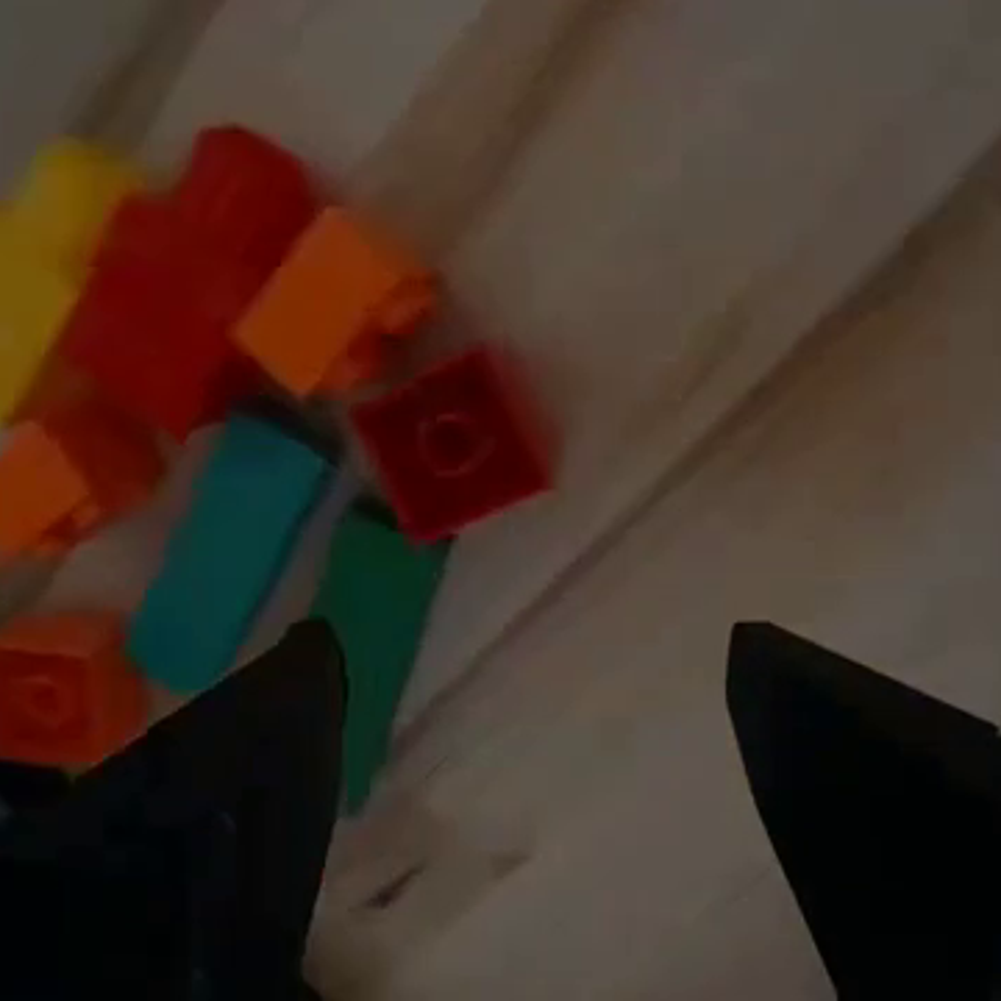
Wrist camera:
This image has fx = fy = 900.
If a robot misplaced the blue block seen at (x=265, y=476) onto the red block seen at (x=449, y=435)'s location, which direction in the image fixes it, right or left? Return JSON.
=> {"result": "left"}
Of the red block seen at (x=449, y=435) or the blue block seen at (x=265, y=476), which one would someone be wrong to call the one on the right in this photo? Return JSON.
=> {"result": "the blue block"}
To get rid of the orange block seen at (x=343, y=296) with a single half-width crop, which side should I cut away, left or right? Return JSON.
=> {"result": "left"}
